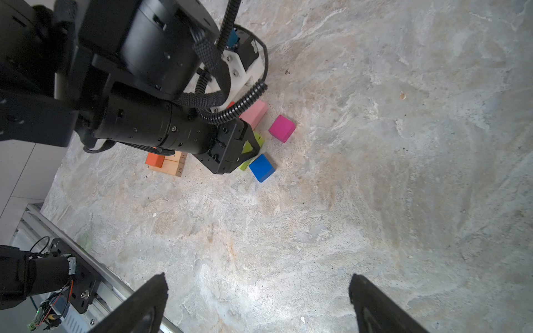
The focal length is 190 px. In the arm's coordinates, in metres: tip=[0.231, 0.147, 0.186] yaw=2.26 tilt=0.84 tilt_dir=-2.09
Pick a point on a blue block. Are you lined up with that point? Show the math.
Blue block: at (261, 168)
Going straight down, the gripper lands at: (303, 258)
Offset right in the picture ≈ -0.052 m
Offset up in the picture ≈ 0.121 m
Picture right, in the arm's axes = (cos(yaw), sin(yaw)) = (cos(2.26), sin(2.26)) = (-0.636, 0.772)
Picture up, in the arm's axes = (-sin(yaw), cos(yaw)) = (-0.772, -0.636)
Move = offset right × picture right + offset up × picture up = -0.052 × (-0.636, 0.772) + 0.121 × (-0.772, -0.636) = (-0.060, -0.117) m
New position = tip + move = (0.231, 0.147) + (-0.060, -0.117) = (0.171, 0.030) m
Distance to move = √((-0.060)² + (-0.117)²) = 0.131 m
Lined up (within 0.02 m)? 0.131 ≥ 0.02, so no
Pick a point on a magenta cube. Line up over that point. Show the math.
Magenta cube: at (282, 128)
Going straight down, the gripper lands at: (303, 258)
Offset right in the picture ≈ -0.016 m
Offset up in the picture ≈ 0.178 m
Picture right, in the arm's axes = (cos(yaw), sin(yaw)) = (cos(2.26), sin(2.26)) = (-0.636, 0.772)
Picture up, in the arm's axes = (-sin(yaw), cos(yaw)) = (-0.772, -0.636)
Move = offset right × picture right + offset up × picture up = -0.016 × (-0.636, 0.772) + 0.178 × (-0.772, -0.636) = (-0.127, -0.126) m
New position = tip + move = (0.231, 0.147) + (-0.127, -0.126) = (0.104, 0.021) m
Distance to move = √((-0.127)² + (-0.126)²) = 0.179 m
Lined up already (within 0.02 m)? 0.179 ≥ 0.02, so no
